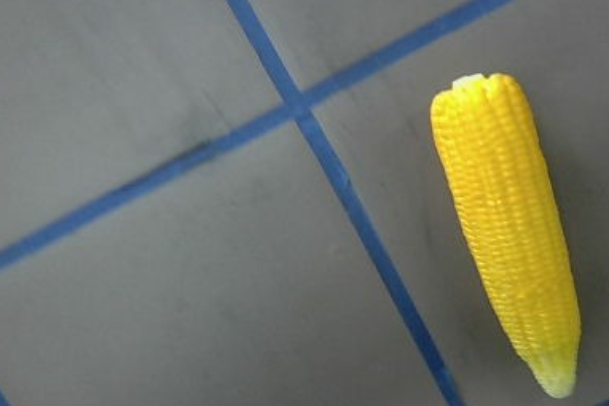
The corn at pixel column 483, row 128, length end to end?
7.1 inches
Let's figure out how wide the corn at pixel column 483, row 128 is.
1.9 inches
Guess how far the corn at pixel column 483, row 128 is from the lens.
14.0 inches
